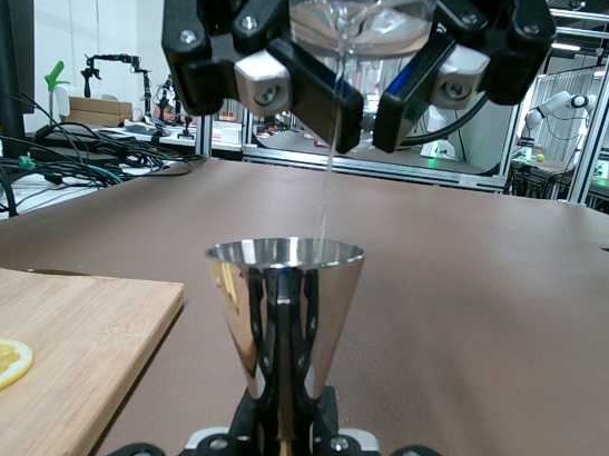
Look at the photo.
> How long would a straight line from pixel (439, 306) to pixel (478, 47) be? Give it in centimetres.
Roughly 30.9 cm in a straight line.
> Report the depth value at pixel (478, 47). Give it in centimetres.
The depth is 18.0 cm.
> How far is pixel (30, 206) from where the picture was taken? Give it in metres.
Approximately 0.658 m.
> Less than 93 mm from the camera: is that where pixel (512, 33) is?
no
